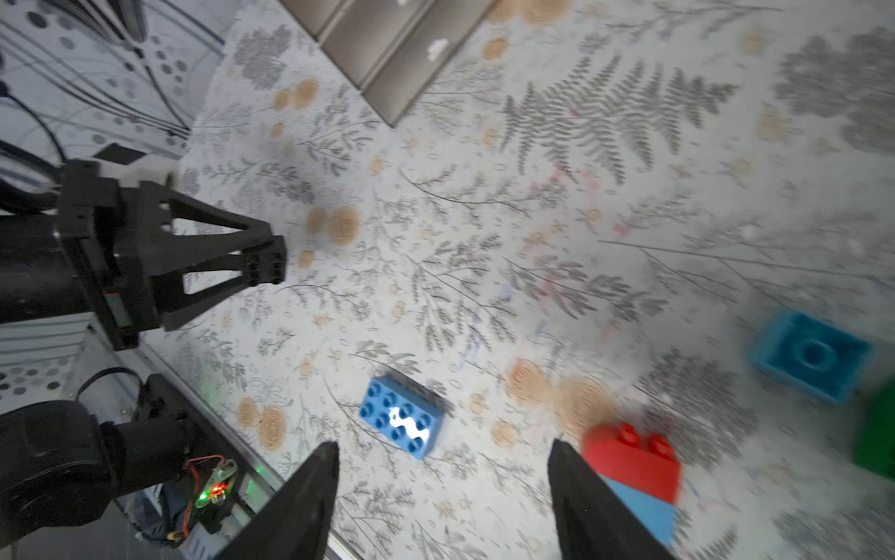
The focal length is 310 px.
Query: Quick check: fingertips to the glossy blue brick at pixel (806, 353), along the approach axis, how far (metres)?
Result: 0.066
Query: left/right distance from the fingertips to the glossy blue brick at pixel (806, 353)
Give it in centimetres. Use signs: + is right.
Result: 18.4
